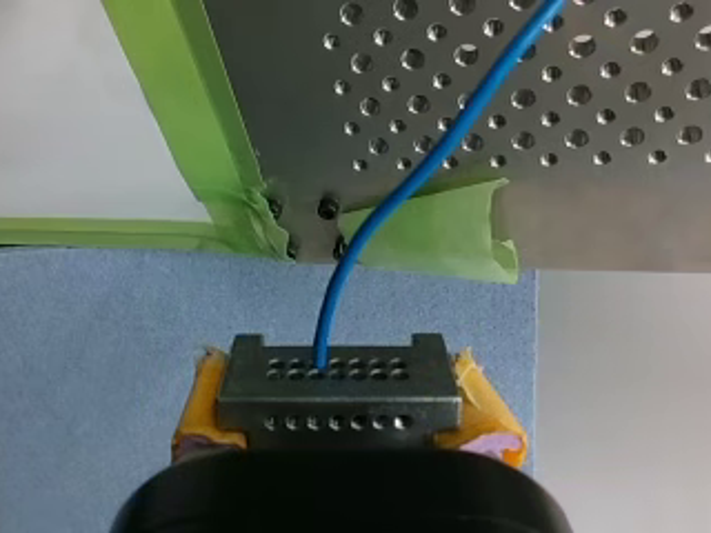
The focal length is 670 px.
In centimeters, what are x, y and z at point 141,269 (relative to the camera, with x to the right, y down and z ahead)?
(-13.7, 0.2, 42.1)

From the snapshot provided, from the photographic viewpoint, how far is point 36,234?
41.0 centimetres

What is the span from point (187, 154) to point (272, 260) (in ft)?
0.33

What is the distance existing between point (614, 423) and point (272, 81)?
1.379 feet

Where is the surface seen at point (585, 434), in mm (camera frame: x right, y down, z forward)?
(195, 143, 576)

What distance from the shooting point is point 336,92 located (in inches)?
11.09

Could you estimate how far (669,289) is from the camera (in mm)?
436

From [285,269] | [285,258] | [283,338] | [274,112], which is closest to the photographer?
[274,112]

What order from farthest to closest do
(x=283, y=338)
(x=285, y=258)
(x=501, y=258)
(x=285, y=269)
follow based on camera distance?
(x=283, y=338) → (x=285, y=269) → (x=285, y=258) → (x=501, y=258)

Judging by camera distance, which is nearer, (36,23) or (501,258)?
(36,23)

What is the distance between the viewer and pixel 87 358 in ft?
1.55

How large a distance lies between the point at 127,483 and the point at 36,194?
27.8 centimetres

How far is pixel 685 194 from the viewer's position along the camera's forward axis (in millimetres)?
286

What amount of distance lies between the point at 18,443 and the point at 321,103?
0.41m

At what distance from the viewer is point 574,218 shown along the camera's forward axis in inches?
12.12

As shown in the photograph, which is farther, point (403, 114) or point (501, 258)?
point (501, 258)

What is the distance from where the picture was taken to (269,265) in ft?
1.34

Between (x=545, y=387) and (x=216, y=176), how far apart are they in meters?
0.33

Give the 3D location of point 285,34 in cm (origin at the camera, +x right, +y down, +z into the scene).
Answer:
(-2.8, -9.2, 26.6)

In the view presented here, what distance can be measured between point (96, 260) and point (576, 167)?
292 mm

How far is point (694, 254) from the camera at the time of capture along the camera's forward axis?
309mm

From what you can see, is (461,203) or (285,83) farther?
(461,203)

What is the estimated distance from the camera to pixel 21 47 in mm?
300
